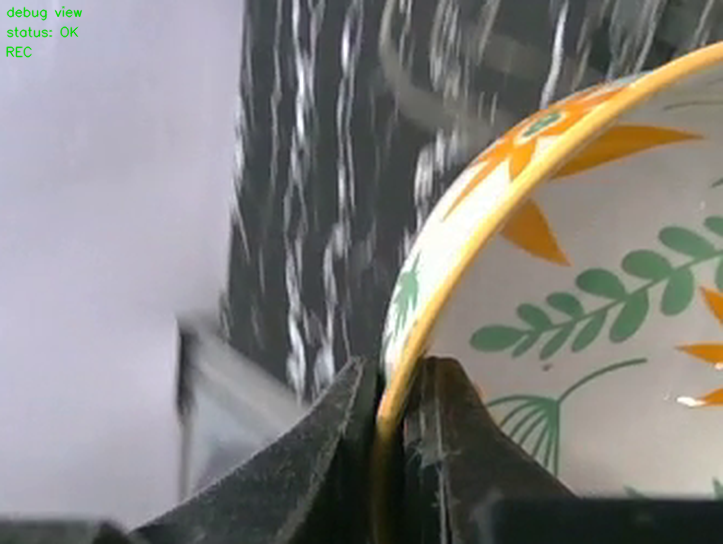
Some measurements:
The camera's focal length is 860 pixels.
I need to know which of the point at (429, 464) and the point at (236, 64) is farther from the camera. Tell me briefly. The point at (236, 64).
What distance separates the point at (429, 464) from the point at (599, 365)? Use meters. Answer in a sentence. That's roughly 0.102 m.
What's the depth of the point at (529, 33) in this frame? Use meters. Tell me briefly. Somewhere near 0.495 m.
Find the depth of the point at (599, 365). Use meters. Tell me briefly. Looks like 0.188 m.
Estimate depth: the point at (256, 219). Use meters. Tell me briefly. About 0.756 m.
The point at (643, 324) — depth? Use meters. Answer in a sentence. The camera is 0.187 m from the point at (643, 324).
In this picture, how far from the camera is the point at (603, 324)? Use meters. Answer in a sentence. It's roughly 0.186 m from the lens.
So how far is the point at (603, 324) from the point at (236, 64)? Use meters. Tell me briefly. Roughly 0.659 m in a straight line.
